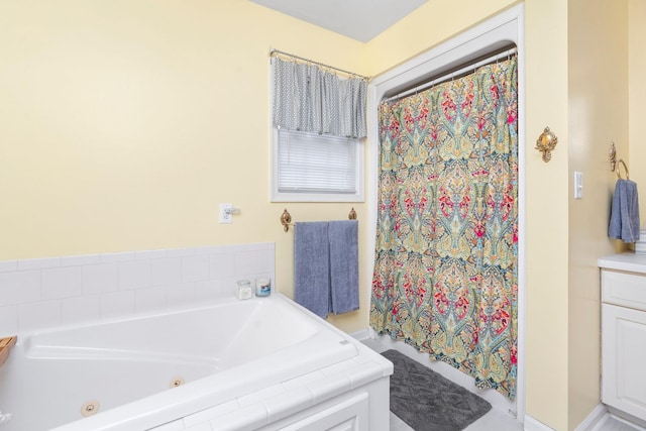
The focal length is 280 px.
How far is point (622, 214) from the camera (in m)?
1.545
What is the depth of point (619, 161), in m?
1.664
